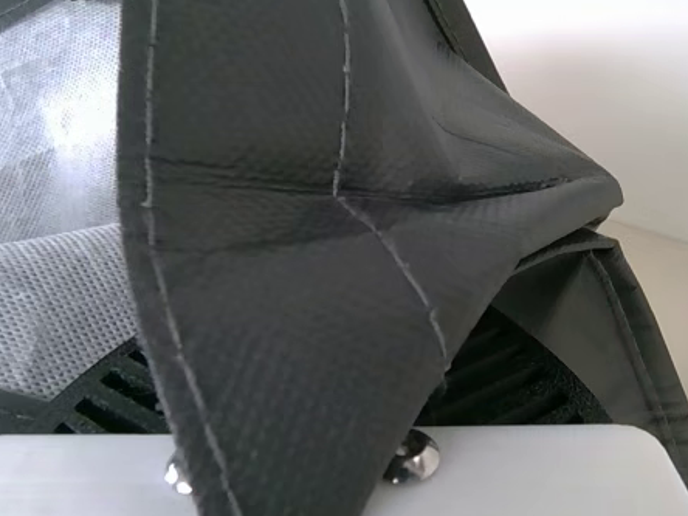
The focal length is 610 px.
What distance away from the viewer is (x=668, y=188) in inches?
14.78

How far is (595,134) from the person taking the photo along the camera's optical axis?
38.4 cm

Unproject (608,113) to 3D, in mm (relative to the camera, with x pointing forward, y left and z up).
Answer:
(362, -163, 89)

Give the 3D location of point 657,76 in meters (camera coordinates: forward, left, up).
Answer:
(0.312, -0.169, 0.098)

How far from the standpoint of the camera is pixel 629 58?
315 millimetres

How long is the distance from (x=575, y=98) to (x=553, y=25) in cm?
5.5

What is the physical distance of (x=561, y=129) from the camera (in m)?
0.402

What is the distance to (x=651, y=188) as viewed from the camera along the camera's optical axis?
0.388 m

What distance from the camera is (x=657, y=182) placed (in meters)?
0.379

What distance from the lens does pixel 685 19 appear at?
273mm

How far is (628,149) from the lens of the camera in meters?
0.375

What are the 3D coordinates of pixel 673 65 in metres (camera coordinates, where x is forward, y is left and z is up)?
(0.299, -0.170, 0.099)

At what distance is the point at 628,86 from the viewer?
332 millimetres
